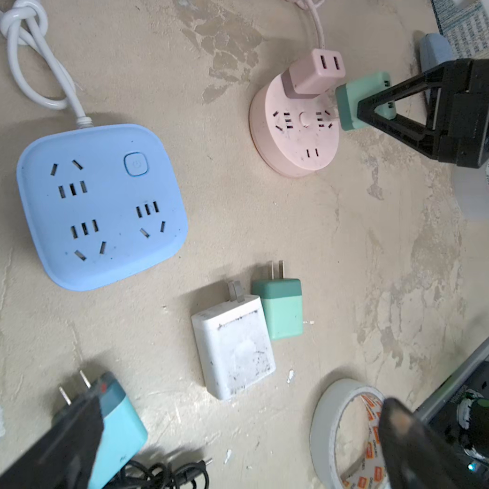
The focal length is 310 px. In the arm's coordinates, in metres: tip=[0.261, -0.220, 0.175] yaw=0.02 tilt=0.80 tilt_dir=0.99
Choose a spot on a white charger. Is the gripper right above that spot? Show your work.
White charger: pixel (229, 326)
Spot straight below the gripper: (127, 307)
Gap right in the picture ≈ 0.069 m
Gap up in the picture ≈ -0.014 m
Picture right, in the arm's axes = (cos(yaw), sin(yaw)) = (cos(0.02), sin(0.02)) = (1.000, 0.020)
Picture up, in the arm's axes = (-sin(yaw), cos(yaw)) = (-0.020, 1.000)
Move = gap right × picture right + gap up × picture up = 0.069 × (1.000, 0.020) + (-0.014) × (-0.020, 1.000) = (0.069, -0.013) m
New position = tip + move = (0.261, -0.220) + (0.069, -0.013) = (0.330, -0.233) m
Distance to move = √(0.069² + (-0.013)²) = 0.070 m
Lined up (within 0.02 m)? 0.070 ≥ 0.02, so no
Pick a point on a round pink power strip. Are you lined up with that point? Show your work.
Round pink power strip: pixel (294, 128)
Spot straight below the gripper: (127, 307)
Gap right in the picture ≈ 0.149 m
Gap up in the picture ≈ 0.152 m
Picture right, in the arm's axes = (cos(yaw), sin(yaw)) = (cos(0.02), sin(0.02)) = (1.000, 0.020)
Picture up, in the arm's axes = (-sin(yaw), cos(yaw)) = (-0.020, 1.000)
Move = gap right × picture right + gap up × picture up = 0.149 × (1.000, 0.020) + 0.152 × (-0.020, 1.000) = (0.146, 0.155) m
New position = tip + move = (0.261, -0.220) + (0.146, 0.155) = (0.407, -0.065) m
Distance to move = √(0.146² + 0.155²) = 0.213 m
Lined up (within 0.02 m)? 0.213 ≥ 0.02, so no
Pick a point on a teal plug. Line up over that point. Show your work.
Teal plug: pixel (279, 291)
Spot straight below the gripper: (127, 307)
Gap right in the picture ≈ 0.122 m
Gap up in the picture ≈ 0.007 m
Picture right, in the arm's axes = (cos(yaw), sin(yaw)) = (cos(0.02), sin(0.02)) = (1.000, 0.020)
Picture up, in the arm's axes = (-sin(yaw), cos(yaw)) = (-0.020, 1.000)
Move = gap right × picture right + gap up × picture up = 0.122 × (1.000, 0.020) + 0.007 × (-0.020, 1.000) = (0.122, 0.009) m
New position = tip + move = (0.261, -0.220) + (0.122, 0.009) = (0.383, -0.211) m
Distance to move = √(0.122² + 0.009²) = 0.122 m
Already lined up (within 0.02 m)? 0.122 ≥ 0.02, so no
